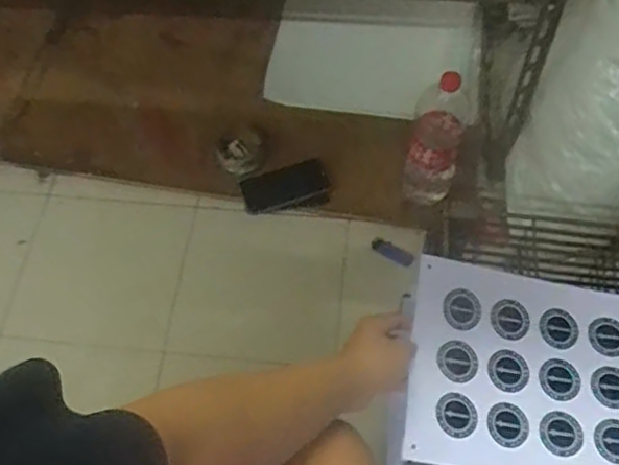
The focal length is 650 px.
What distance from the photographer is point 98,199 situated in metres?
1.277

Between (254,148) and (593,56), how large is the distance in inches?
24.27

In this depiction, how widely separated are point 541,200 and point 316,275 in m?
0.426

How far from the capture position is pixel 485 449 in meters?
0.640

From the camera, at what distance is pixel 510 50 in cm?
137.8

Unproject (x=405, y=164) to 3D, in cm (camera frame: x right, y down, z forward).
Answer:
(17.6, -12.4, 119.3)

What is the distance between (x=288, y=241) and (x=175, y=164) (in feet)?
1.215

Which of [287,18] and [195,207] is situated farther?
[287,18]

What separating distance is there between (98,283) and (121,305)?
0.211 feet

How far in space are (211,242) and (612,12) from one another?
0.794m

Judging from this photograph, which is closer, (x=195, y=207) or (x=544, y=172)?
(x=544, y=172)

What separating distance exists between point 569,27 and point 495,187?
312 millimetres

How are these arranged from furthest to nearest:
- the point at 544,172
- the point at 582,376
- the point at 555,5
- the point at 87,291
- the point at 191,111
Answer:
the point at 191,111
the point at 87,291
the point at 544,172
the point at 555,5
the point at 582,376

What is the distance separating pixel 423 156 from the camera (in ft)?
3.668

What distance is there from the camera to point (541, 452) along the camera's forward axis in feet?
2.111

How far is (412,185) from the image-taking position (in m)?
1.203

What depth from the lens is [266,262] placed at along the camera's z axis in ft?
4.051

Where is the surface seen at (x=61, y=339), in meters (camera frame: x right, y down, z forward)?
(-0.476, 0.204, 1.234)

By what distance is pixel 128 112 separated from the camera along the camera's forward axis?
140.9 centimetres

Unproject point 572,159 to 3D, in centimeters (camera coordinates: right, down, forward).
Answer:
(43.9, -12.1, 108.5)

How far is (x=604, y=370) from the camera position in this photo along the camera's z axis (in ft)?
2.239

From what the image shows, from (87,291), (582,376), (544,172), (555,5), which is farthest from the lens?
(87,291)
